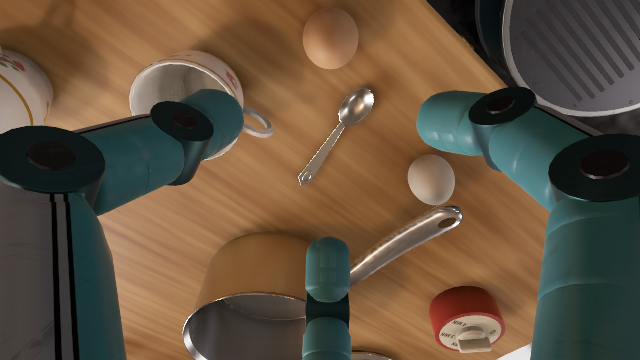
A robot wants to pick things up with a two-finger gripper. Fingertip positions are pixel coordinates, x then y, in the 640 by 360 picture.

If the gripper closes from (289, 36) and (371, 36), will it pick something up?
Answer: Yes

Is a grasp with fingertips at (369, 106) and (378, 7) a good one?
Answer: No

